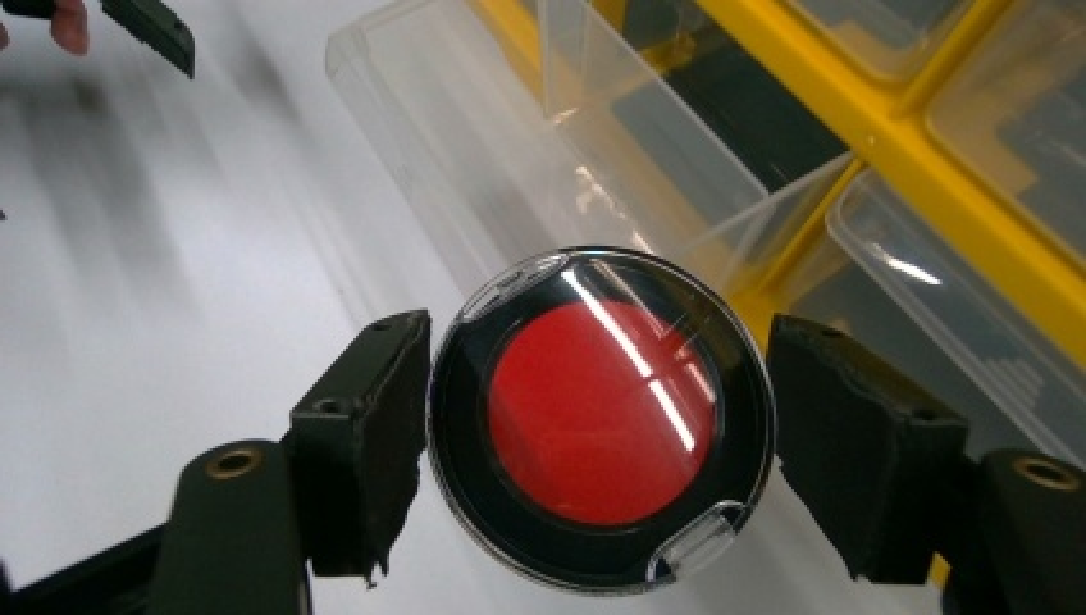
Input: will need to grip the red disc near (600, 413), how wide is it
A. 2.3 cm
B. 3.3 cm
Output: B. 3.3 cm
